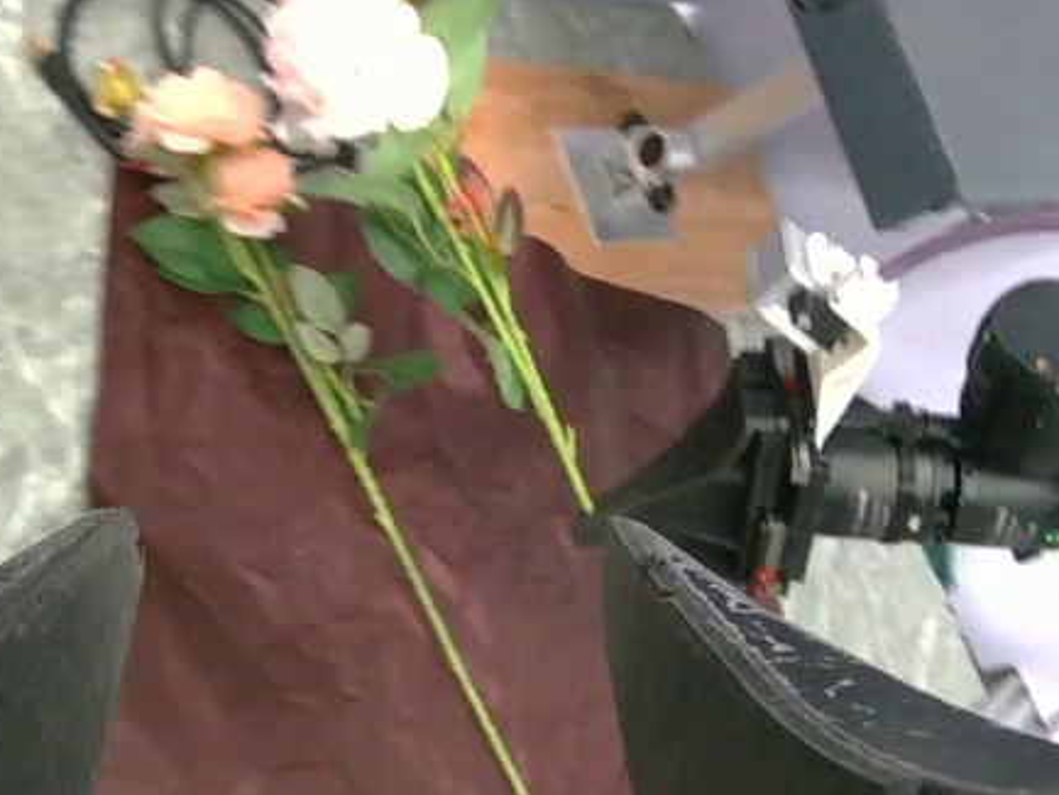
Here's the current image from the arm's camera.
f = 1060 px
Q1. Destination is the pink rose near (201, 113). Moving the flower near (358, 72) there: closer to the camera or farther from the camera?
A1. farther

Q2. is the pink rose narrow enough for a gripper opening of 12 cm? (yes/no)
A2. Yes

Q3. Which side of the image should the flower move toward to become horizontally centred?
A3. right

